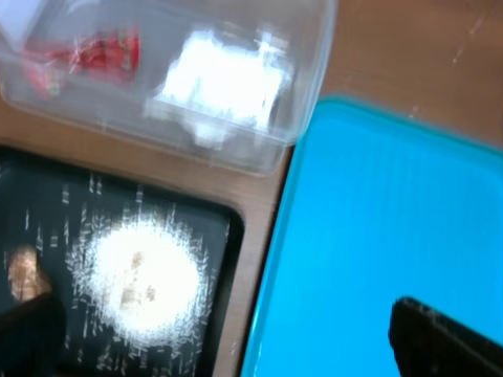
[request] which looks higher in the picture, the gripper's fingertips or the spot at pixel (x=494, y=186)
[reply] the spot at pixel (x=494, y=186)
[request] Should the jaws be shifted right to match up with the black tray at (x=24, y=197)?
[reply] nope
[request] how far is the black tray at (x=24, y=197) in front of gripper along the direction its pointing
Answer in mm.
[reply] 236
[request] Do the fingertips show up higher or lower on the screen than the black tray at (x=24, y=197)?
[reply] lower
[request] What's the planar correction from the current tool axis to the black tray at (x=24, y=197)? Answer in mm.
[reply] 210 left and 88 down
